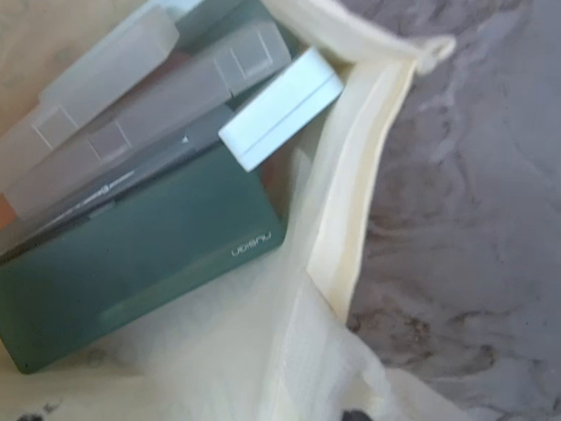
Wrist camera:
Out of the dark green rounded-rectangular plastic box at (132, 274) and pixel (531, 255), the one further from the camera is pixel (531, 255).
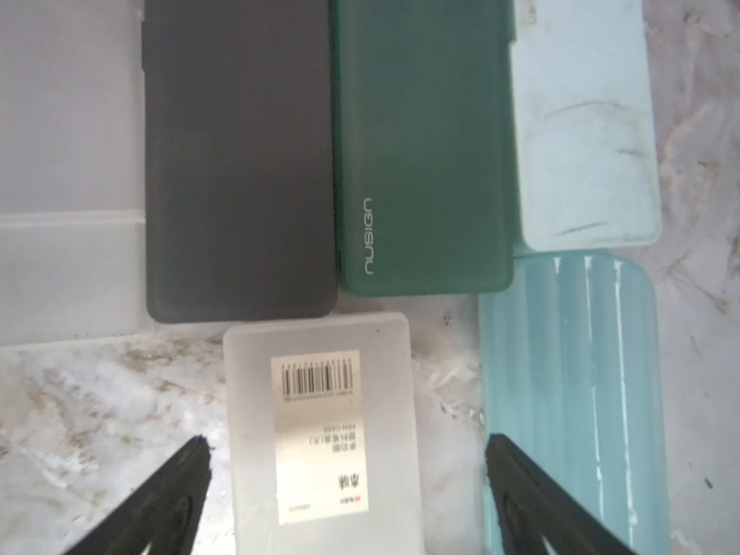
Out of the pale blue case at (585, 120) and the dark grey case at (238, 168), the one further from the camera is the pale blue case.
